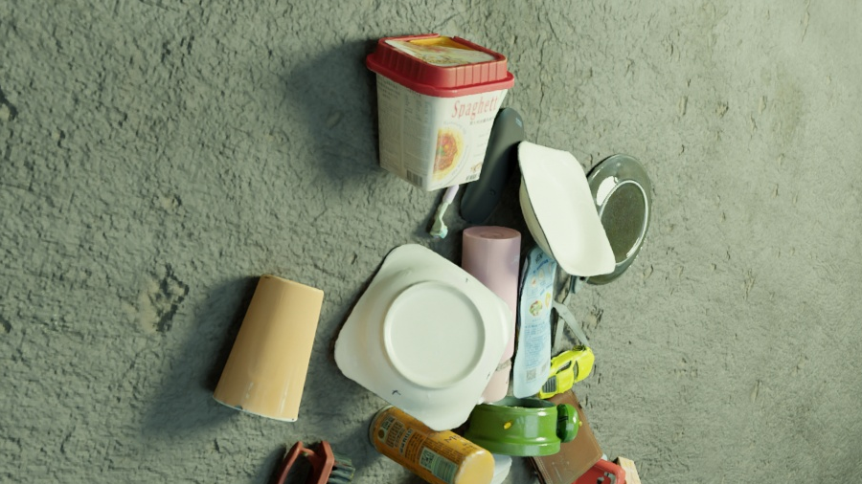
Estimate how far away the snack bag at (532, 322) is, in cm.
105.5
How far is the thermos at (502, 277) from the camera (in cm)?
99.4
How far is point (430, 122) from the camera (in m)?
0.79
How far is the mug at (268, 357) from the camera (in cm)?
80.6
